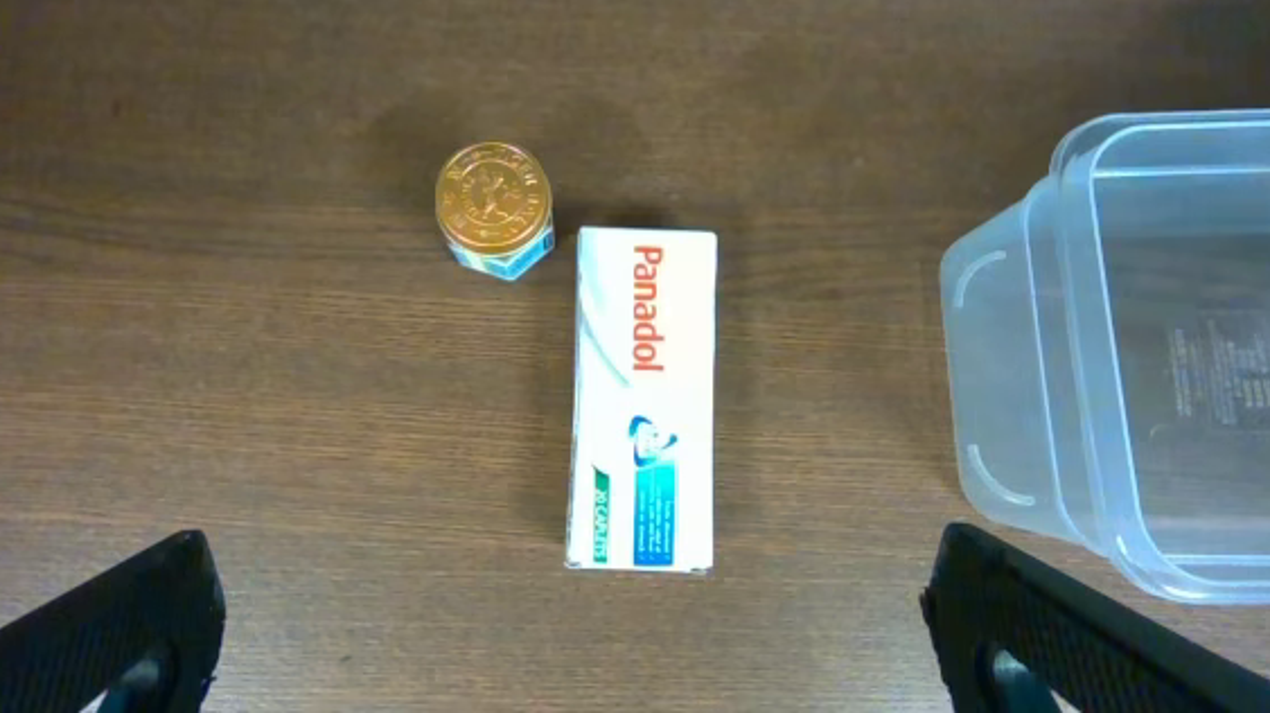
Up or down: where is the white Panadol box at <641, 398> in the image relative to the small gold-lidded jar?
down

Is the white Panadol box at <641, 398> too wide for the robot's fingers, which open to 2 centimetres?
yes

